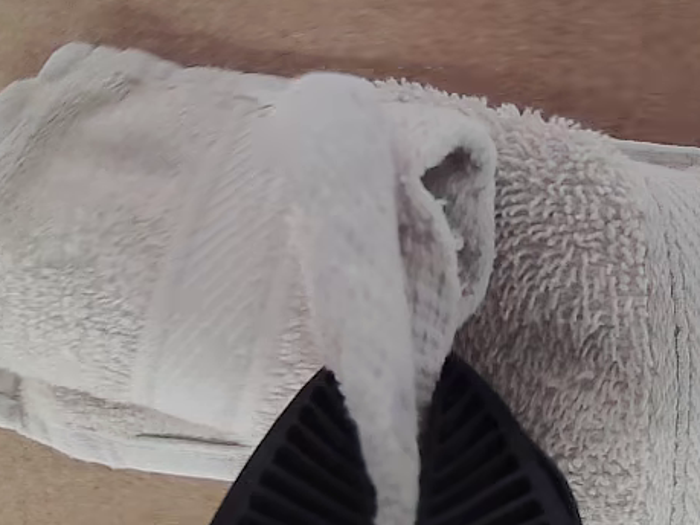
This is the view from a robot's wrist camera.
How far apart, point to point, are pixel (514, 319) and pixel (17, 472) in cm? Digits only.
14.8
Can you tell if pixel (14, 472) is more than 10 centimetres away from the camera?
Yes.
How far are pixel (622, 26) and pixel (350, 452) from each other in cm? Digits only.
13.9
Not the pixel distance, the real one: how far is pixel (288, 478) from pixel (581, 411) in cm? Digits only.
6.4
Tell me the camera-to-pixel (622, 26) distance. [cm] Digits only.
20.2
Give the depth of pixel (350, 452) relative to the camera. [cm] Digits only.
12.3
